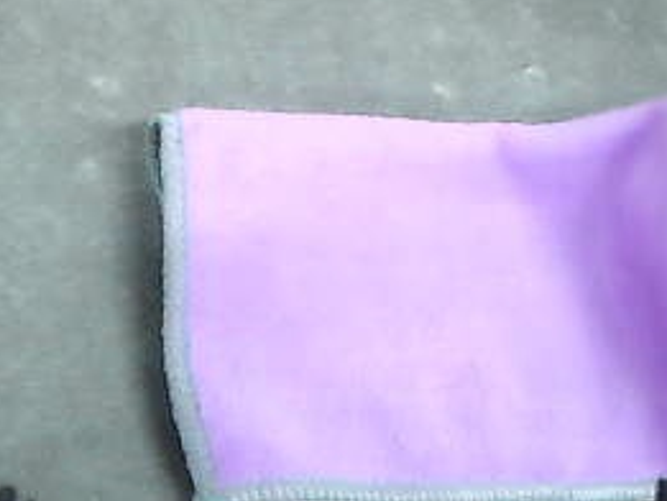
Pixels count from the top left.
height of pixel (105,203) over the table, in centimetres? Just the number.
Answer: 0.0
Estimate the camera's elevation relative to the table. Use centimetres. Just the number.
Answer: 27.8
